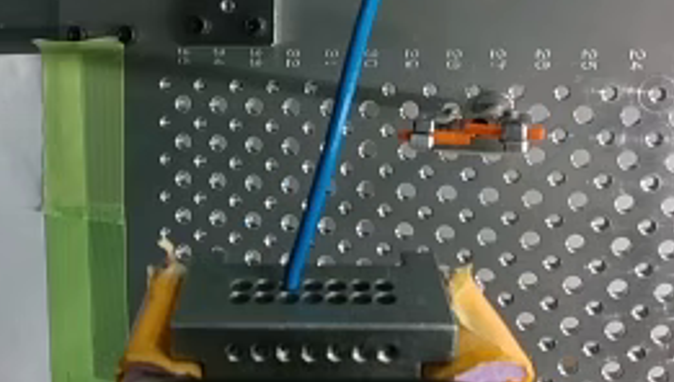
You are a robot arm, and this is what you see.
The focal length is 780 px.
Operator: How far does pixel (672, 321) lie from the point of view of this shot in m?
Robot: 0.368
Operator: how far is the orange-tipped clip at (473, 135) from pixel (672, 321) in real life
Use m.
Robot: 0.204
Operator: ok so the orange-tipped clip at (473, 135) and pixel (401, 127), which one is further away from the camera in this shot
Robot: pixel (401, 127)
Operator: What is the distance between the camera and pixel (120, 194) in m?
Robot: 0.423
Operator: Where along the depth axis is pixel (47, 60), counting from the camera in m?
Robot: 0.421
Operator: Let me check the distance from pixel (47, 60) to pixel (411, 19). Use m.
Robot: 0.201
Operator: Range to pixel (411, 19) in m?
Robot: 0.375
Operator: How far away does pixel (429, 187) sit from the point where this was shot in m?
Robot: 0.384
